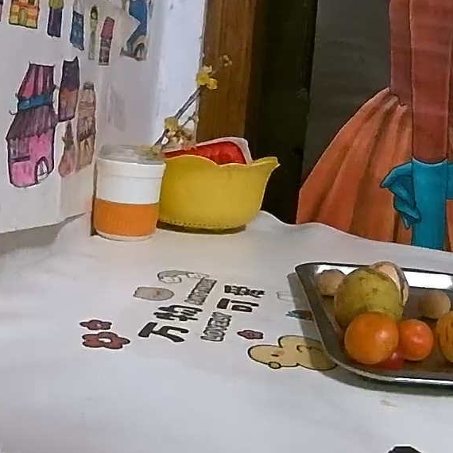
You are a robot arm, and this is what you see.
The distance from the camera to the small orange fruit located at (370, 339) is 33.4 centimetres.
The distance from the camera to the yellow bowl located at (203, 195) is 73.2 centimetres.
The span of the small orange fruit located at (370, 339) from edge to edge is 3.2 centimetres.
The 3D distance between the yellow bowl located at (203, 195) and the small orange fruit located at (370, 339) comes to 43.9 centimetres.
